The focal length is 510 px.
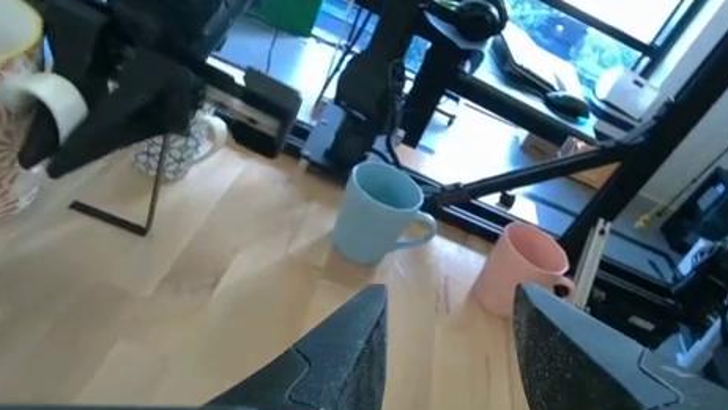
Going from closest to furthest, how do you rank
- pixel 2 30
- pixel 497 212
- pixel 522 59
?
pixel 2 30, pixel 497 212, pixel 522 59

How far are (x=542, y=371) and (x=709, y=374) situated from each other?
5.049ft

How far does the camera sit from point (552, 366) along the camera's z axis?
82 mm

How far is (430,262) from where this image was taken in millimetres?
679

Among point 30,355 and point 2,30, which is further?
point 30,355

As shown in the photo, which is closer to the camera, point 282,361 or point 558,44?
point 282,361

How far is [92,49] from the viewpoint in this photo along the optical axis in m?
0.270

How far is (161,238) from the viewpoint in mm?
539

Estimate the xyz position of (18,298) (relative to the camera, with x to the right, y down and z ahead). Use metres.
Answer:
(-0.282, 0.077, 0.434)

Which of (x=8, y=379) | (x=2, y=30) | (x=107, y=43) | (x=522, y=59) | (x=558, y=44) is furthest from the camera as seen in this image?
(x=558, y=44)

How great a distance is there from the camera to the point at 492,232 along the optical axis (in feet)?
2.507

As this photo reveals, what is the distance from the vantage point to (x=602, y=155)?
663 millimetres

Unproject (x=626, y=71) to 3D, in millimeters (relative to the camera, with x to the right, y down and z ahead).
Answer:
(1672, -849, 3132)

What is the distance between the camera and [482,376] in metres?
0.555

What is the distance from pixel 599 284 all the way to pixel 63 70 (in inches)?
29.96

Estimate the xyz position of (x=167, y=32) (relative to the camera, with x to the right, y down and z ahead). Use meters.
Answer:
(-0.106, -0.094, 0.286)

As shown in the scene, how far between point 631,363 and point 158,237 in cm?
53.3

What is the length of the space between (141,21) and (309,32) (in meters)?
2.927

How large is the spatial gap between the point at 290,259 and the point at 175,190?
155mm

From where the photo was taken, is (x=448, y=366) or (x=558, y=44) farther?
(x=558, y=44)

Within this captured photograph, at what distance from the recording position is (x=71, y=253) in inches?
19.15

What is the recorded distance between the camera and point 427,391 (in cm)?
51.0

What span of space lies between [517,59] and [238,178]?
2.804ft
